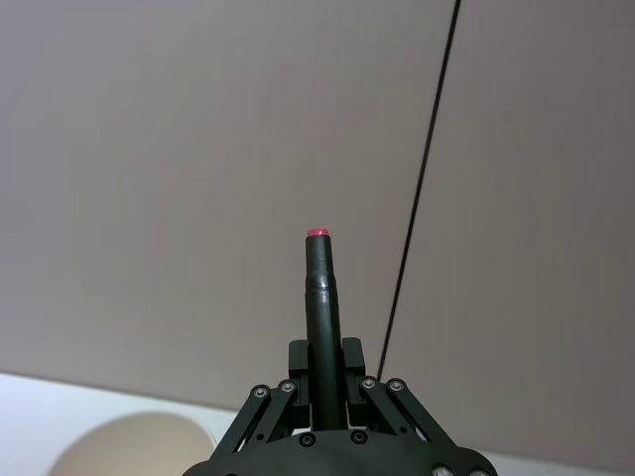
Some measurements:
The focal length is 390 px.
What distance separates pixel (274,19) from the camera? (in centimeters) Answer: Pixel (274,19) appears at a camera distance of 29.9 cm.
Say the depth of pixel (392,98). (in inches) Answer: Seen from the camera, pixel (392,98) lies at a depth of 12.1 in.
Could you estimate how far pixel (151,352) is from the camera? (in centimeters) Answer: The range from the camera to pixel (151,352) is 40.3 cm.
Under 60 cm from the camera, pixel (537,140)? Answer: yes
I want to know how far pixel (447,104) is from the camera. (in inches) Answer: Seen from the camera, pixel (447,104) lies at a depth of 12.0 in.
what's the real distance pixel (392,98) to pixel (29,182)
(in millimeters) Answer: In the real scene, pixel (392,98) and pixel (29,182) are separated by 336 mm, point to point.
